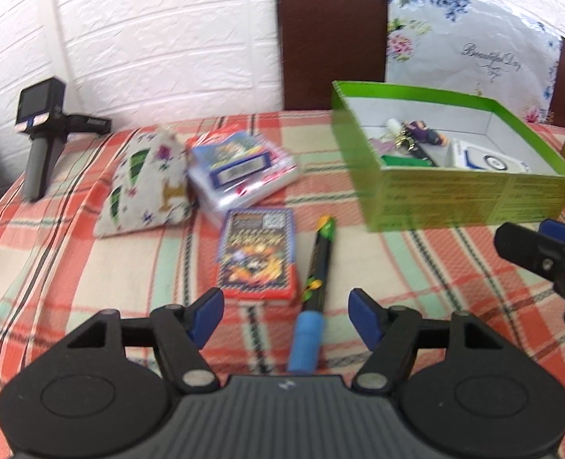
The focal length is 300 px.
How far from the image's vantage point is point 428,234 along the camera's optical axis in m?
0.247

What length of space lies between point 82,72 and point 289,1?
365mm

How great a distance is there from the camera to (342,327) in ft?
0.629

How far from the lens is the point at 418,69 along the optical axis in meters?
0.408

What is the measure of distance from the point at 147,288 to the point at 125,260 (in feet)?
0.133

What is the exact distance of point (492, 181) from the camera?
8.24 inches

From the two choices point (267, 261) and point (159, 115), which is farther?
point (159, 115)

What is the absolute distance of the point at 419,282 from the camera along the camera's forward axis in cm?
21.2

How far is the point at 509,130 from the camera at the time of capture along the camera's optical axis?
327mm

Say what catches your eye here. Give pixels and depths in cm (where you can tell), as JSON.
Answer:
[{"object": "white-blue case", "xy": [485, 162], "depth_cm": 27.0}, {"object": "green box", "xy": [469, 200], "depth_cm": 22.5}, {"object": "clear-wrapped packet", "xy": [241, 168]}, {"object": "keychain", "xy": [418, 135], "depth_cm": 34.5}, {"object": "card pack", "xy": [259, 253], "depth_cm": 22.2}, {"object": "printed pouch", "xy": [147, 184], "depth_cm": 24.4}]

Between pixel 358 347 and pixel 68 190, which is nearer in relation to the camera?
pixel 358 347

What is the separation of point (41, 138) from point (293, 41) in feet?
1.345

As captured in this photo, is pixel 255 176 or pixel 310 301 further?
pixel 255 176

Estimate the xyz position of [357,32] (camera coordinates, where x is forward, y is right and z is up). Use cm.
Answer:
(36.9, 11.6, 30.3)

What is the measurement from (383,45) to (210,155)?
1.122 feet

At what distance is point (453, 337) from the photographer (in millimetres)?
73

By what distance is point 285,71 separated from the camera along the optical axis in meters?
0.417

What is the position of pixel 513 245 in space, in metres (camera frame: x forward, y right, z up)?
(0.107, 0.109, -0.008)
